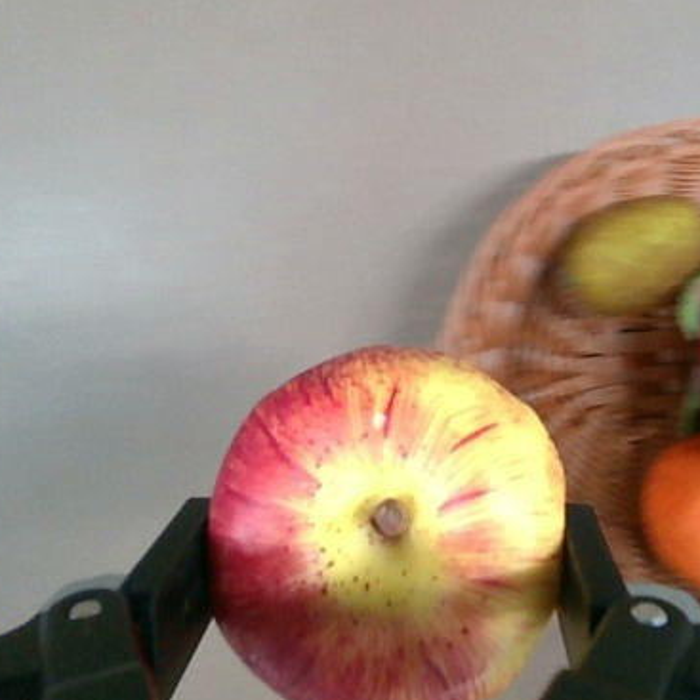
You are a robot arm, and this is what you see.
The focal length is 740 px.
[request] Which side of the apple is the midpoint between the yellow-green fruit at 630,256 and the apple, left or right?
[reply] right
[request] Would the camera flash's light be stronger by the time it reached the yellow-green fruit at 630,256 than at the apple?
[reply] no
[request] To keep a tool well away from the apple, on which side of the yellow-green fruit at 630,256 should it wait, right or left in the image?
[reply] right
[request] Would a small pan to the left move the woven basket at 605,380 closer to the edge of the picture?
[reply] yes
[request] If this photo were converted to a disparity image with closer points shown lighter, which would be darker, the apple or the yellow-green fruit at 630,256?
[reply] the yellow-green fruit
